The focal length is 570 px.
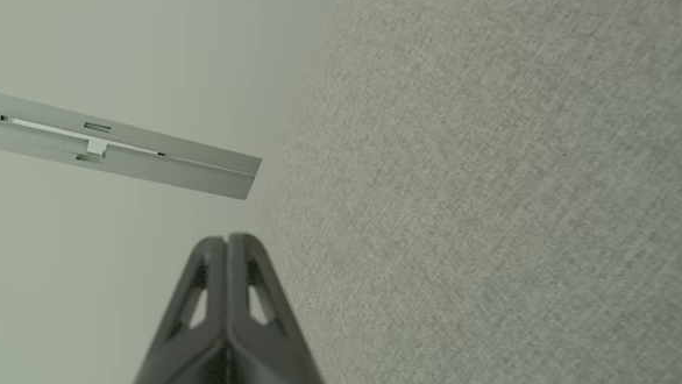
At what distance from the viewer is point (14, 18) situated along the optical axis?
628 millimetres

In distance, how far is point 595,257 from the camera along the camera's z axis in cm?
17.8

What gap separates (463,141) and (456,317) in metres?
0.067

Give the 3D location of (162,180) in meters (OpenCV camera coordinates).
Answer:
(-0.256, -0.016, 0.798)

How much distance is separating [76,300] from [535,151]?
829 mm

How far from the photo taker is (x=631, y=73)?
7.20 inches

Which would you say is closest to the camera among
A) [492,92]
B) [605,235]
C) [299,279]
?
[605,235]

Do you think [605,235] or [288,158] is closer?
[605,235]

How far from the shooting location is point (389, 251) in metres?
0.262

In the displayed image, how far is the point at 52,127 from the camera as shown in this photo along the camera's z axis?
0.705 m

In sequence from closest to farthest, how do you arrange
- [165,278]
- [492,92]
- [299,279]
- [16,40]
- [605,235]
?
[605,235] → [492,92] → [299,279] → [16,40] → [165,278]

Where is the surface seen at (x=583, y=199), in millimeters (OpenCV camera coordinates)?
(68, 2, 186)

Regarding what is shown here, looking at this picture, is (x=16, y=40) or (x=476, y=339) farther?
(x=16, y=40)

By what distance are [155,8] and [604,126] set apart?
612 mm

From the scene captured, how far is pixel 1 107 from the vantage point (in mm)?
672

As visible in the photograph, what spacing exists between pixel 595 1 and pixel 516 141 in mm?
48

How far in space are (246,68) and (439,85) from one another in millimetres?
530

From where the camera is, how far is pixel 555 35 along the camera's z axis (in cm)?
21.1

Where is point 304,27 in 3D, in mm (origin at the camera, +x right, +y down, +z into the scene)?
(-49, -208, 741)

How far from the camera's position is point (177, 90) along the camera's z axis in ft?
2.422

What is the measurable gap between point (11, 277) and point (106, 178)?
232mm

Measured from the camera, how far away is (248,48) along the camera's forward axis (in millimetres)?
739

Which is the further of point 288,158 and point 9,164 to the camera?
point 9,164
